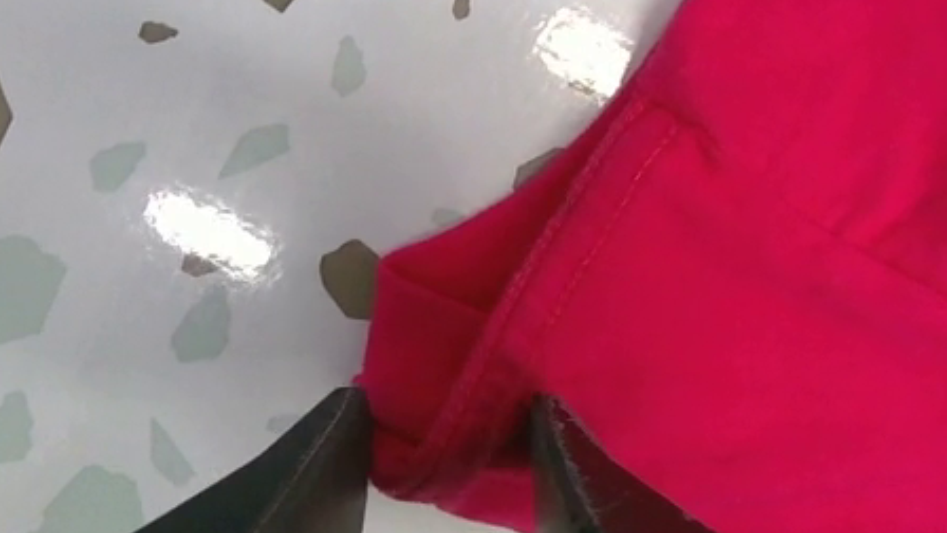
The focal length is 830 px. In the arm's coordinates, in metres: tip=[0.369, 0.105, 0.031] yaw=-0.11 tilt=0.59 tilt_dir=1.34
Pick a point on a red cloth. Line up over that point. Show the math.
Red cloth: at (833, 276)
Spot straight below the gripper: (446, 388)
Gap right in the picture ≈ 0.076 m
Gap up in the picture ≈ 0.019 m
Picture right, in the arm's axes = (cos(yaw), sin(yaw)) = (cos(-0.11), sin(-0.11)) = (0.994, -0.110)
Picture up, in the arm's axes = (-sin(yaw), cos(yaw)) = (0.110, 0.994)
Move = gap right * picture right + gap up * picture up = 0.076 * (0.994, -0.110) + 0.019 * (0.110, 0.994) = (0.078, 0.011) m
Target = tip + move = (0.369, 0.105) + (0.078, 0.011) = (0.447, 0.116) m
Distance to move = sqrt(0.078^2 + 0.011^2) = 0.079 m
Lined up before the move (within 0.02 m)? 0.079 >= 0.02, so no
